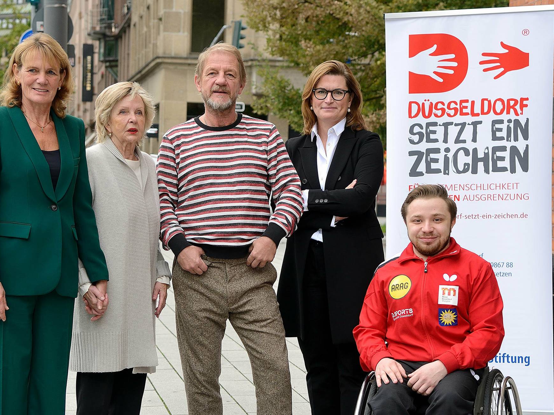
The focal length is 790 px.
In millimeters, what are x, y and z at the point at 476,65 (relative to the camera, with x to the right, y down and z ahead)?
(1195, -848, 4725)

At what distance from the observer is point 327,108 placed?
13.6 feet

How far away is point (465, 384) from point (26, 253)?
195cm

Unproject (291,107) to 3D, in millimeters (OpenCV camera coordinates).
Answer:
(305, -2086, 16502)

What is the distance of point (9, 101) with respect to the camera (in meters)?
3.49

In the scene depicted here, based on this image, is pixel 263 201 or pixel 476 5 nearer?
pixel 263 201

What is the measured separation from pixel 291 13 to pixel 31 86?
12299 millimetres

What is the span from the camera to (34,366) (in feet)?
11.4

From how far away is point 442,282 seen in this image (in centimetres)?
352

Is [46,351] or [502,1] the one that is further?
[502,1]

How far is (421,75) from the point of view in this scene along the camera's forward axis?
15.7ft

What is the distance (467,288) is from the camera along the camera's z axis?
349 cm

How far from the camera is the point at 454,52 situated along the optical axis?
15.6ft

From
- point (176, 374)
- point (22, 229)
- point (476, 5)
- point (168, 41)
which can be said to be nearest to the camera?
point (22, 229)

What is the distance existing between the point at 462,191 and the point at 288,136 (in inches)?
948

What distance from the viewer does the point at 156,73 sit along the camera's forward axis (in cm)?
3066

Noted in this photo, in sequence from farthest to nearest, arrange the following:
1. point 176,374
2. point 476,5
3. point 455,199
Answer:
point 476,5 > point 176,374 > point 455,199

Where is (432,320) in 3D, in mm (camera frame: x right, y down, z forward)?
(684, 499, 3484)

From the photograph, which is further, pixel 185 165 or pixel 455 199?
pixel 455 199

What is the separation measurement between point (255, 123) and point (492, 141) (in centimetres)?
157

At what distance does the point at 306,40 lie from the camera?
15488mm

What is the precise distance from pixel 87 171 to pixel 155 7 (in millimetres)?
29300

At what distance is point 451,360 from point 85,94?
11114 mm
